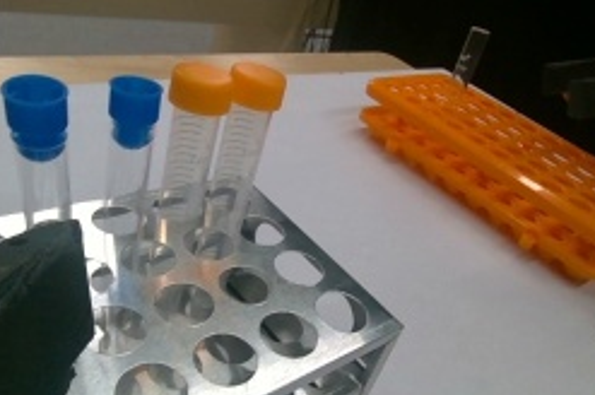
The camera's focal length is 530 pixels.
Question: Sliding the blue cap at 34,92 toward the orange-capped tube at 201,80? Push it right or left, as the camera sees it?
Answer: right

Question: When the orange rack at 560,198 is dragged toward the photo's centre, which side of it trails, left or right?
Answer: right

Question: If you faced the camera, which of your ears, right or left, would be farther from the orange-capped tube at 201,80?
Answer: left

